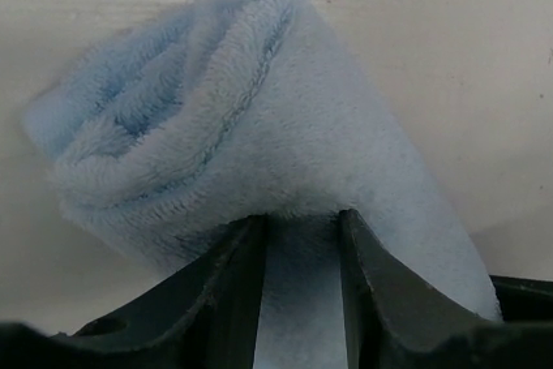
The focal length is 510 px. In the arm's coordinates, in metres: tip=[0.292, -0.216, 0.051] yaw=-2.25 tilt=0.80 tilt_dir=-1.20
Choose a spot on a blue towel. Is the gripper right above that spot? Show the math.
Blue towel: pixel (219, 114)
Going straight down, the gripper lands at: (302, 218)
Offset right in the image: about -0.022 m
Offset up in the image: about 0.031 m
Image right, in the arm's axes = (cos(yaw), sin(yaw)) = (cos(-2.25), sin(-2.25)) = (-0.628, -0.778)
Image up, in the arm's axes = (-sin(yaw), cos(yaw)) = (0.778, -0.628)
Move = offset right * image right + offset up * image up = -0.022 * (-0.628, -0.778) + 0.031 * (0.778, -0.628) = (0.038, -0.002) m
Goal = tip + move = (0.292, -0.216) + (0.038, -0.002) = (0.330, -0.218) m
Length of the move = sqrt(0.038^2 + (-0.002)^2) = 0.038 m
Lined up (within 0.02 m)? 0.038 >= 0.02, so no
